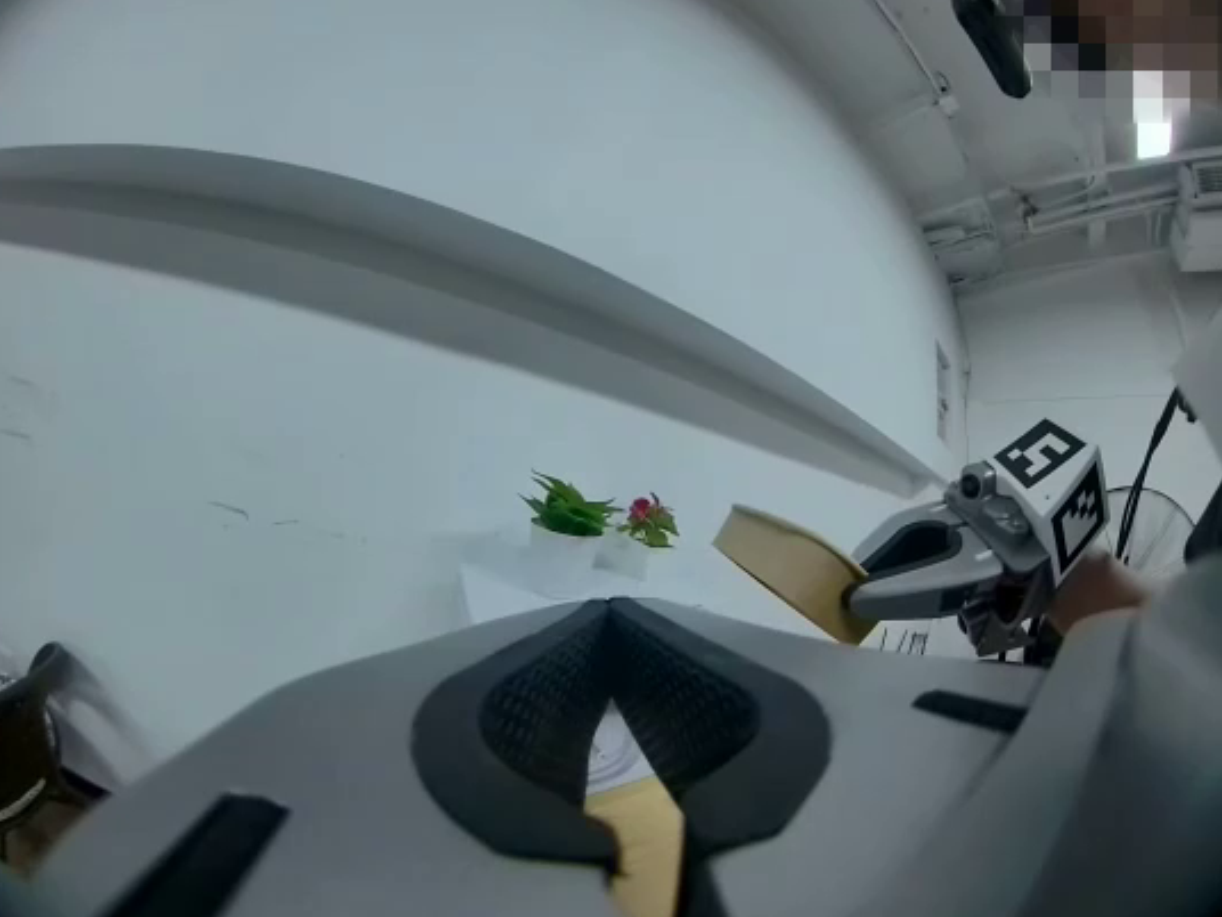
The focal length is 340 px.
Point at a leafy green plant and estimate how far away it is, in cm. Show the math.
Position in the image: (646, 523)
Edge pixels: (629, 508), (677, 534)
Span in the image = sqrt((677 - 629)**2 + (534 - 508)**2) = 55 px
Real span ~ 10.8 cm
Distance from the camera = focal length * real span / span in the image = 340 * 10.8 / 55 = 66.8 cm
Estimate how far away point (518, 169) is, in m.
0.44
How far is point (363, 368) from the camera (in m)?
0.49
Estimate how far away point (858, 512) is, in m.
1.24
